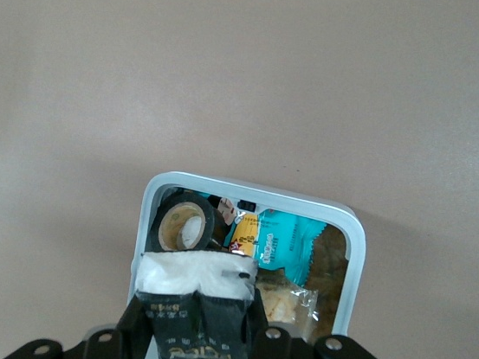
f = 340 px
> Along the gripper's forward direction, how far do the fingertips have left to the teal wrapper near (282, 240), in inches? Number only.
2.3
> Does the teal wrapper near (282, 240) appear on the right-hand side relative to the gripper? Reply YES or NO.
YES
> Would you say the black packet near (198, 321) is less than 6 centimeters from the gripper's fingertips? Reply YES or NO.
YES
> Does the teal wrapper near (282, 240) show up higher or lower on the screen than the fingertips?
higher
